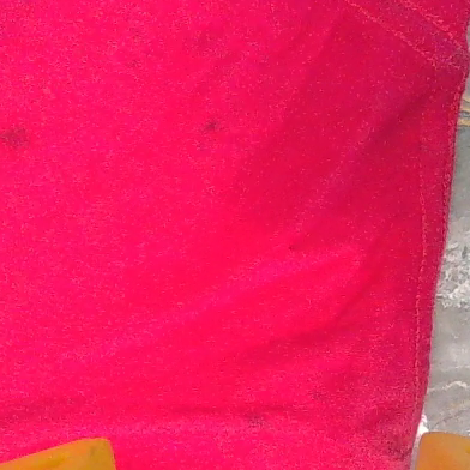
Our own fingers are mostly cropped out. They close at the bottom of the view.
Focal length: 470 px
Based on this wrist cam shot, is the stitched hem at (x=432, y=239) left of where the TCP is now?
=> No.
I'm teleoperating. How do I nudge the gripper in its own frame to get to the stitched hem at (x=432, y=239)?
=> 5.2 cm right; 2.2 cm up; 6.7 cm forward.
